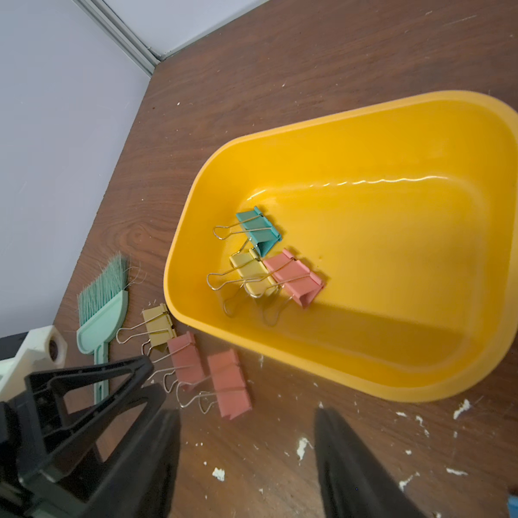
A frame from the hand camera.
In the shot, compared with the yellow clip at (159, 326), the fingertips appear lower.
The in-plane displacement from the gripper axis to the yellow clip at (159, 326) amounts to 9 centimetres to the left and 13 centimetres down.
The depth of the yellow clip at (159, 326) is 34 centimetres.
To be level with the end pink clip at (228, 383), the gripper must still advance 13 centimetres.
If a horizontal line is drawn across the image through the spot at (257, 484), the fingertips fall above it.
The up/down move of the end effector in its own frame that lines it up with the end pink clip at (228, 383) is 12 centimetres down.
